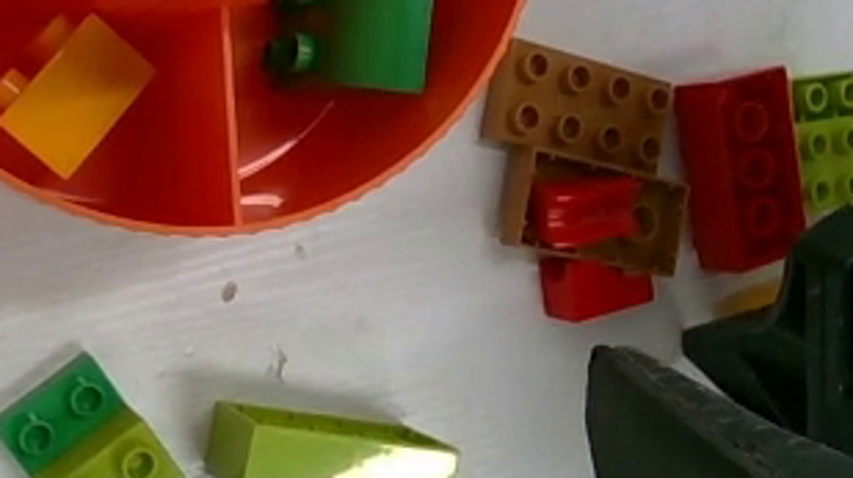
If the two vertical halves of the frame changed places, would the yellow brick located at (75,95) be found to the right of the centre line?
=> yes
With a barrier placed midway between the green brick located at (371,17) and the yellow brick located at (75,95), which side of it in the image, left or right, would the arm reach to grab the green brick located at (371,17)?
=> right
